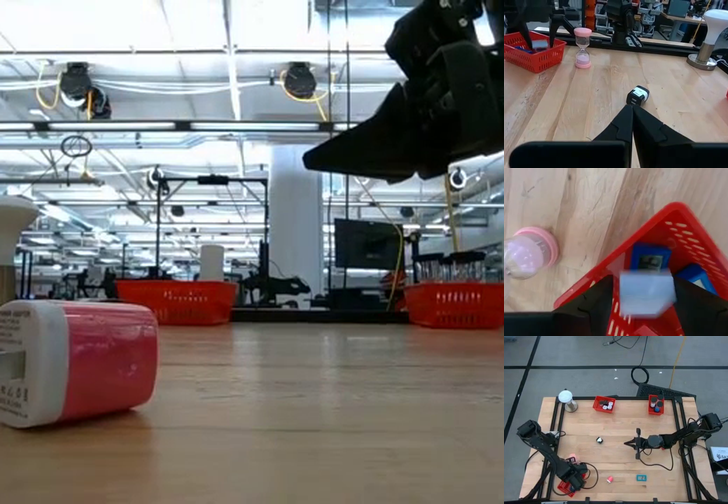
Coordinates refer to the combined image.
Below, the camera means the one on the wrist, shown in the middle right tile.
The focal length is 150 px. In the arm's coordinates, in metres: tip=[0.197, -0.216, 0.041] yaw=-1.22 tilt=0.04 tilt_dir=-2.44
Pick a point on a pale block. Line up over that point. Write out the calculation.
Pale block: pixel (645, 292)
Where the gripper would land: (641, 279)
Offset right in the image ≈ 0.000 m
Offset up in the image ≈ 0.003 m
Image right, in the arm's axes = (cos(yaw), sin(yaw)) = (cos(-1.22), sin(-1.22)) = (0.344, -0.939)
Image up, in the arm's axes = (-sin(yaw), cos(yaw)) = (0.939, 0.344)
Move = offset right × image right + offset up × image up = 0.000 × (0.344, -0.939) + 0.003 × (0.939, 0.344) = (0.003, 0.001) m
Target = tip + move = (0.197, -0.216) + (0.003, 0.001) = (0.200, -0.215) m
Distance to move = √(0.003² + 0.001²) = 0.003 m
Already lined up (within 0.02 m)? 0.003 < 0.02, so yes
